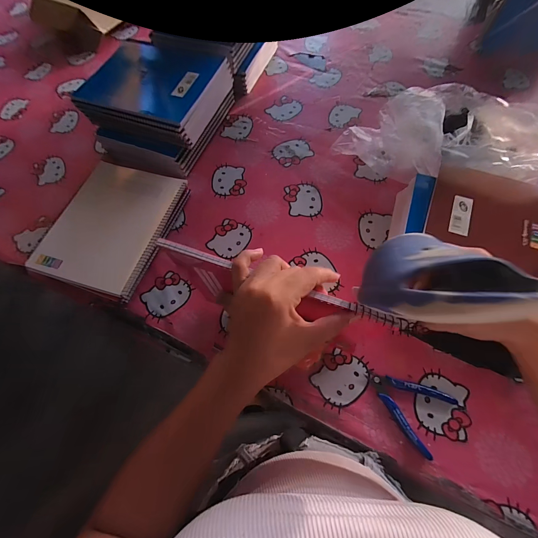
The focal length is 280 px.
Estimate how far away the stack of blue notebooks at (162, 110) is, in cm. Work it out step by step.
Edge pixels: (71, 101), (234, 101)
Actual span across the view: about 35.6 cm
Apparent span = 234 - 71 = 163 px
Depth = focal length * actual span / apparent span = 280 * 35.6 / 163 = 61.2 cm
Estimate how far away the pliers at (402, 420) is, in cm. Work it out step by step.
Edge pixels: (369, 371), (432, 460)
Actual span across the view: about 15.4 cm
Apparent span = sqrt((432 - 369)^2 + (460 - 371)^2) = 109 px
Depth = focal length * actual span / apparent span = 280 * 15.4 / 109 = 39.6 cm
